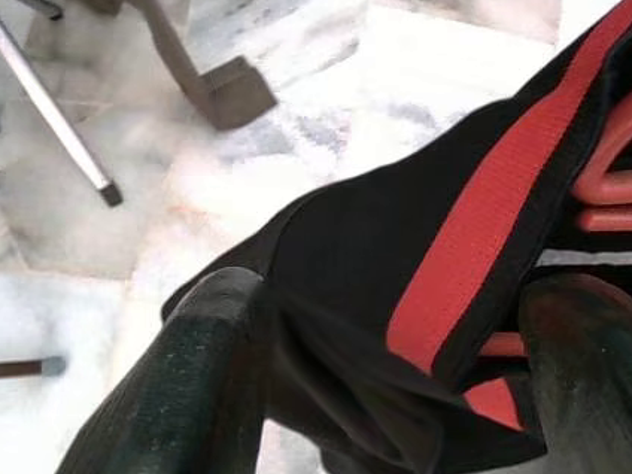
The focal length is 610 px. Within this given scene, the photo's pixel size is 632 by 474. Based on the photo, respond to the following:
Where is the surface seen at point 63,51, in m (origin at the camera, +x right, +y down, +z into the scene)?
(-0.455, -0.335, 1.148)

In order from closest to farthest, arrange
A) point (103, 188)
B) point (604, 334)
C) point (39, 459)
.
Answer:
point (604, 334) → point (39, 459) → point (103, 188)

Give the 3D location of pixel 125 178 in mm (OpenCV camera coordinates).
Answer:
(-300, -93, 997)

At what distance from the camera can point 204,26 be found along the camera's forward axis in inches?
43.78

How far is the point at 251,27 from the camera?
1.091m

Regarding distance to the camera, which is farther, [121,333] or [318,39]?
[318,39]

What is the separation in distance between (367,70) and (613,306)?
3.183 ft

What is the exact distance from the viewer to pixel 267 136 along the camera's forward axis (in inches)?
38.72

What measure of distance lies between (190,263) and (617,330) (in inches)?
34.14

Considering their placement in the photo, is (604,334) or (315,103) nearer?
(604,334)

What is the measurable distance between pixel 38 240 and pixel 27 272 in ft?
0.173

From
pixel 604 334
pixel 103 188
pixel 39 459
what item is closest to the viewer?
pixel 604 334

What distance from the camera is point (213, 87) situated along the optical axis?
1026mm

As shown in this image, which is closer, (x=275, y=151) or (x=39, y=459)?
(x=39, y=459)

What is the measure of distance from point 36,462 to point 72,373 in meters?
0.122

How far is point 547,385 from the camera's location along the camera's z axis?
8.4 cm

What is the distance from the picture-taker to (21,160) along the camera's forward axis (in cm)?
105.2

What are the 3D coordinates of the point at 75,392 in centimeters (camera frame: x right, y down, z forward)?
(-32.9, 21.5, 85.4)

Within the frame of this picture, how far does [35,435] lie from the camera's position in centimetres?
83.7

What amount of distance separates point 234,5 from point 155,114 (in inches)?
10.07

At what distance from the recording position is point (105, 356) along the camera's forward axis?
868mm

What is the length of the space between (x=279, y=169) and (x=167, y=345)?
0.890m

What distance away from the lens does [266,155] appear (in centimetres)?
96.7
